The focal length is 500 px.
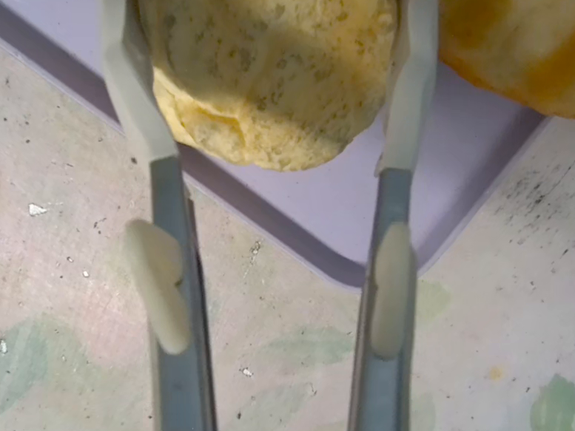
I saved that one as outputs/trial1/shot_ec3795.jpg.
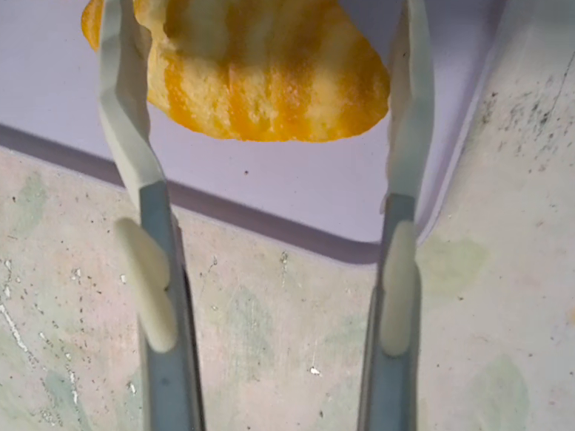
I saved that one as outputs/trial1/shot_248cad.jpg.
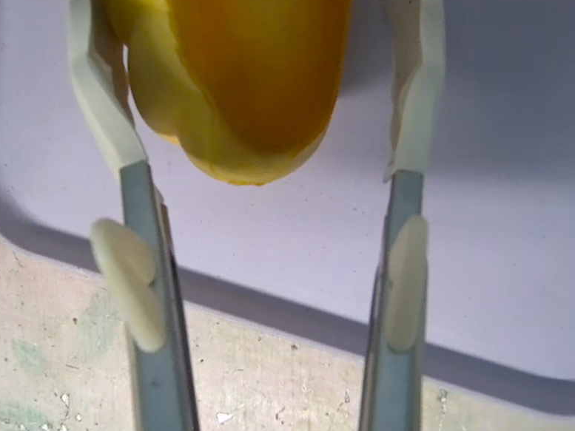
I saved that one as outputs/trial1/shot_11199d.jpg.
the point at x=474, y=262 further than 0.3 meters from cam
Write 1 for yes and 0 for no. 0
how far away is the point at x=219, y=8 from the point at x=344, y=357 0.129 meters
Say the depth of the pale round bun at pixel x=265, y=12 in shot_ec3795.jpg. 0.131 meters
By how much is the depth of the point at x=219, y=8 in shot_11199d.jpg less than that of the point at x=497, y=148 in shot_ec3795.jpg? 0.095 meters
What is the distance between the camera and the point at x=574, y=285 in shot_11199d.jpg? 0.175 meters
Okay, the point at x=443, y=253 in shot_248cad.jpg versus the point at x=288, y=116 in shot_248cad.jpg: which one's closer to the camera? the point at x=288, y=116 in shot_248cad.jpg
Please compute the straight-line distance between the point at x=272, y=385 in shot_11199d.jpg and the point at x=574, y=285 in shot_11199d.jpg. 0.118 meters
